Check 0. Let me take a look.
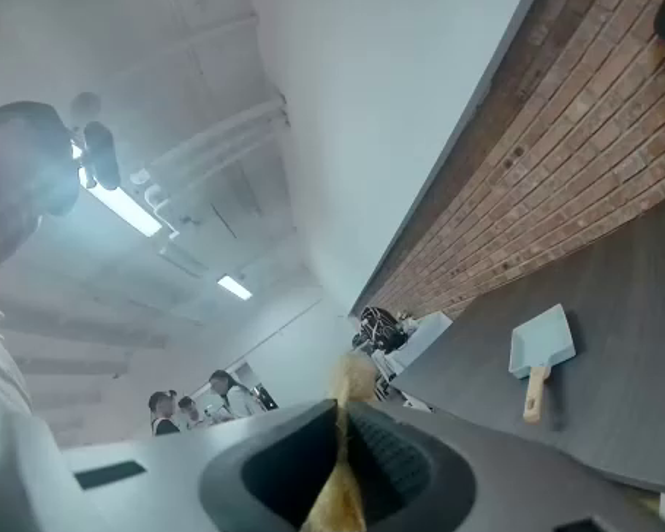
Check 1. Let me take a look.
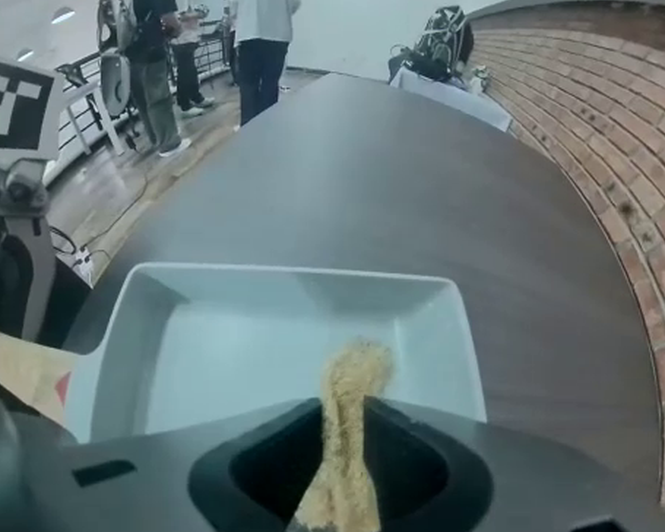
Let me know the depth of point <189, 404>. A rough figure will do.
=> Approx. 0.1m
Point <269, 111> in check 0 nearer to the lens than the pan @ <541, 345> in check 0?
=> No
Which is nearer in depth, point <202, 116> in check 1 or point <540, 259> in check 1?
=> Point <540, 259> in check 1
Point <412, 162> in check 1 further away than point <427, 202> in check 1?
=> Yes
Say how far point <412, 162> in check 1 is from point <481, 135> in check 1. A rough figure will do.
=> Approx. 0.3m
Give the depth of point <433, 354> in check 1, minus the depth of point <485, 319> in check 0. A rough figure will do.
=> -0.7m
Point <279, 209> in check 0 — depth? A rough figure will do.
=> Approx. 3.1m
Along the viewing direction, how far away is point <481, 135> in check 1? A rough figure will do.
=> Approx. 0.4m
